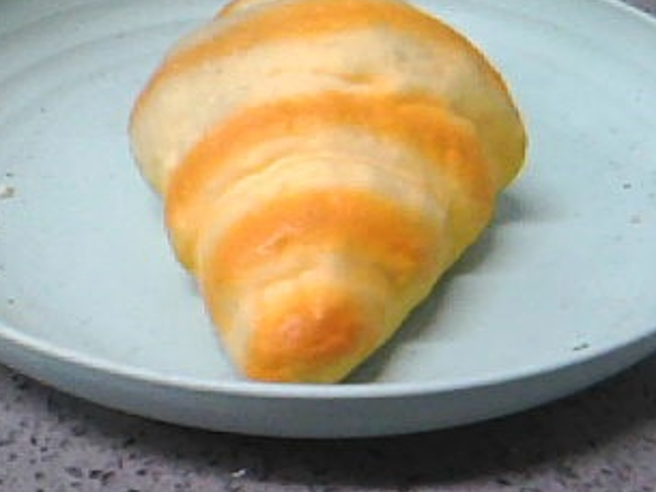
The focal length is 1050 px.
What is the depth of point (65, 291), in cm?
22.0
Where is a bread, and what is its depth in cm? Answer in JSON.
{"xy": [330, 142], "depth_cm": 20.5}
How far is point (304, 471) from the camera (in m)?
0.187
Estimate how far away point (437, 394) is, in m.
0.165
